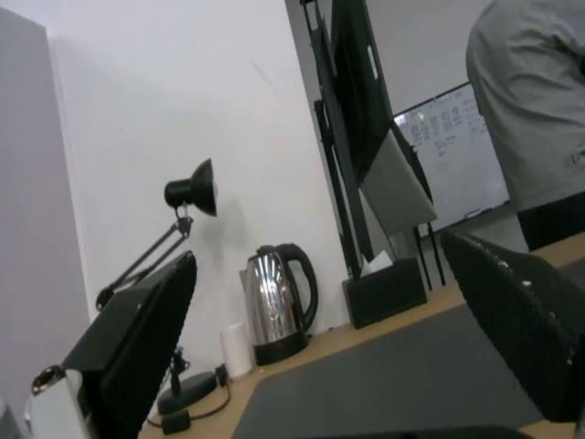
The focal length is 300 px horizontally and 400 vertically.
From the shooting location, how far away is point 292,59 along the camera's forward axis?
0.980m

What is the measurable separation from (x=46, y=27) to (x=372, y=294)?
1.349 metres

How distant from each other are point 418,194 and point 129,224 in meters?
1.570

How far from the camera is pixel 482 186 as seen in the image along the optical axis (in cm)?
268.9

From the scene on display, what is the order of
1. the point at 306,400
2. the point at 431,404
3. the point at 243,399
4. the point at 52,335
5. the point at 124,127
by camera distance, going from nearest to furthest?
the point at 431,404 → the point at 306,400 → the point at 243,399 → the point at 52,335 → the point at 124,127

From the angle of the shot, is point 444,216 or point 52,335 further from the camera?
point 444,216

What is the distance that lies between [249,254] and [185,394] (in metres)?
0.360

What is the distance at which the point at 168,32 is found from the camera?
1.032 meters

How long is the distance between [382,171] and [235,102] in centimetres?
123.3

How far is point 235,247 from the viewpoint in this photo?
95.8 centimetres

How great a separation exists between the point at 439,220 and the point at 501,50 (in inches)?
72.15

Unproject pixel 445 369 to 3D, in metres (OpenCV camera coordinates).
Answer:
(0.215, 0.155, 0.410)

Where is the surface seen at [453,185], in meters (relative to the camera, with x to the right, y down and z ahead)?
(1.499, -0.258, 2.720)

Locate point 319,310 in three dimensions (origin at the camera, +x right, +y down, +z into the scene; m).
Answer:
(0.085, 0.204, 0.918)

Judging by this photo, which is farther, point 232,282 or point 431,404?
point 232,282

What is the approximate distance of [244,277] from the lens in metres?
0.842

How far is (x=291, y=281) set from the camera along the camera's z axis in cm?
84.5

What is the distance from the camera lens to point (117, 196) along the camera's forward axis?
101.4 centimetres

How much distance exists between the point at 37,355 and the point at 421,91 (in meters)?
3.063

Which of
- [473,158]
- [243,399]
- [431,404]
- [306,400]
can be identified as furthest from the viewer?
[473,158]

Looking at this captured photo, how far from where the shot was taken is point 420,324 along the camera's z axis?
63.8cm

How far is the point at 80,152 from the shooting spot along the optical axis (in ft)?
3.412

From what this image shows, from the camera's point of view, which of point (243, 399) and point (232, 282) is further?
point (232, 282)
